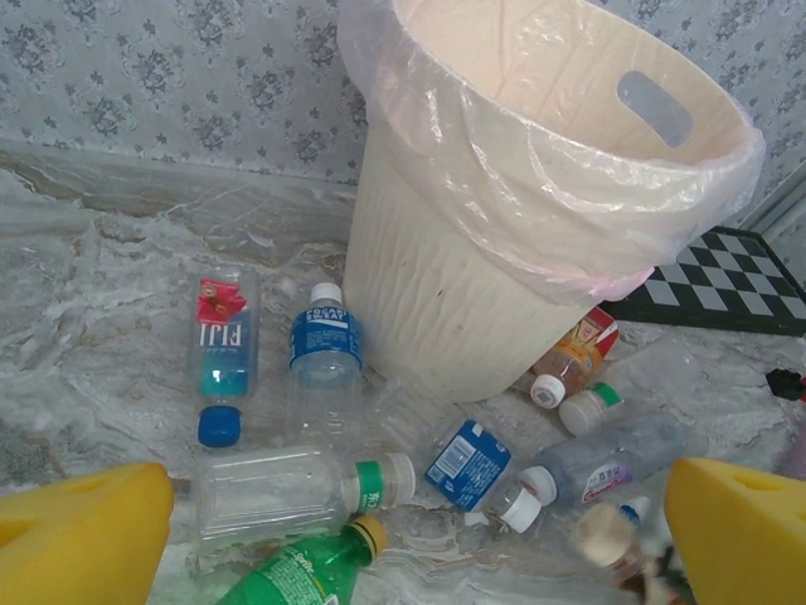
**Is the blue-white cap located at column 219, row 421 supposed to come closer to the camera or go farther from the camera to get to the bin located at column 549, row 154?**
closer

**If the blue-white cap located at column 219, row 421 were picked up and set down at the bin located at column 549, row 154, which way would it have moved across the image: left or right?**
right

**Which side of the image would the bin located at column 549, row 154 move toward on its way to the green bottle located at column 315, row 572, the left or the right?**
left

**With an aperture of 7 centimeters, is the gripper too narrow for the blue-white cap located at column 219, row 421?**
no

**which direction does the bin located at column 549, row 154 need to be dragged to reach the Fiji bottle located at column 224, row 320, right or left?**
left

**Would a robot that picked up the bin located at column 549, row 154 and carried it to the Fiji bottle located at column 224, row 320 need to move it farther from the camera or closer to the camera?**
farther

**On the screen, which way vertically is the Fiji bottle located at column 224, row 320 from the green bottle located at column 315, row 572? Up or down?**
up

